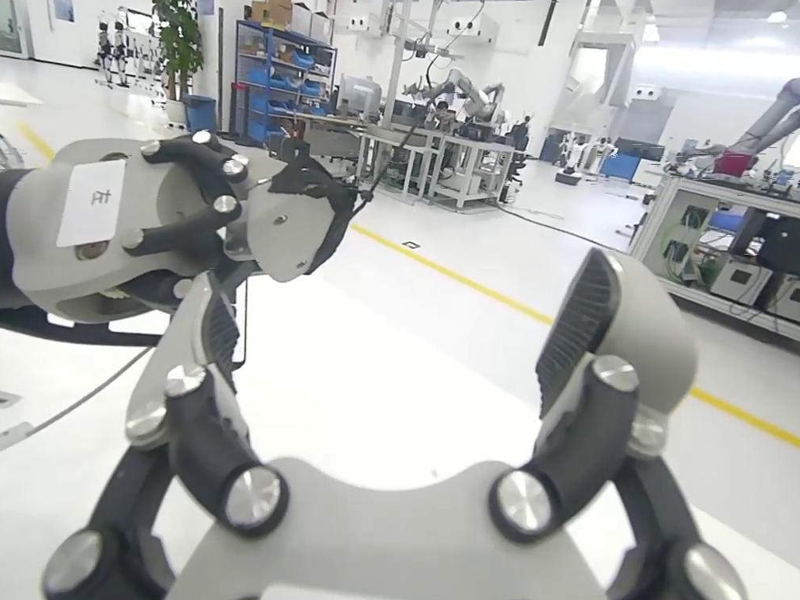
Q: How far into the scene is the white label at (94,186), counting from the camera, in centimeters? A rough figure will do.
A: about 14 cm
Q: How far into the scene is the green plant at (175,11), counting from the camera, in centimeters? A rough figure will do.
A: about 435 cm
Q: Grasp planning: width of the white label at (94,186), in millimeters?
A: about 20 mm
